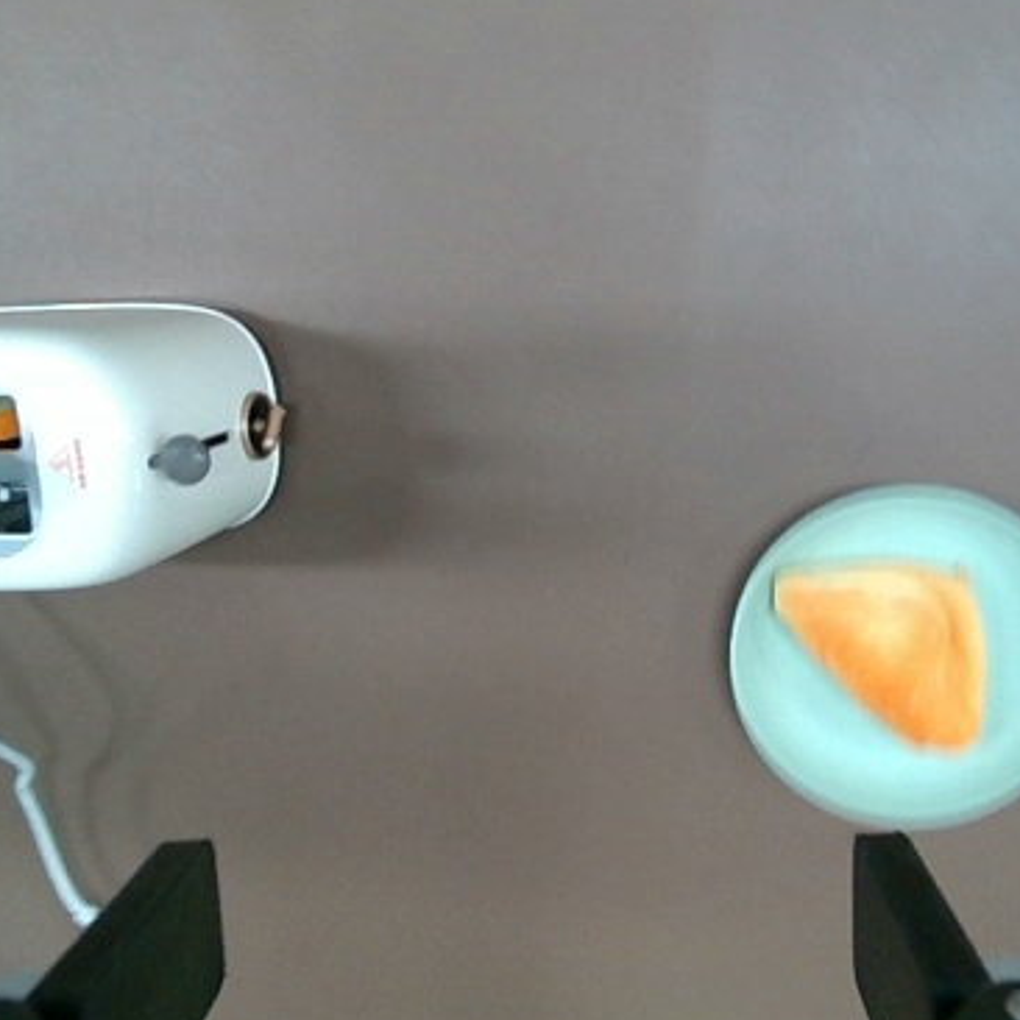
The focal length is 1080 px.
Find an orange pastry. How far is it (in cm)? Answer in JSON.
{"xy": [895, 628], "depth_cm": 58.5}
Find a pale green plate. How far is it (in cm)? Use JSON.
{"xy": [840, 759], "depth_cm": 63.3}
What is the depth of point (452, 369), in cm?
63.4
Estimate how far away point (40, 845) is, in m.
0.715
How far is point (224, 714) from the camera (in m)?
0.701
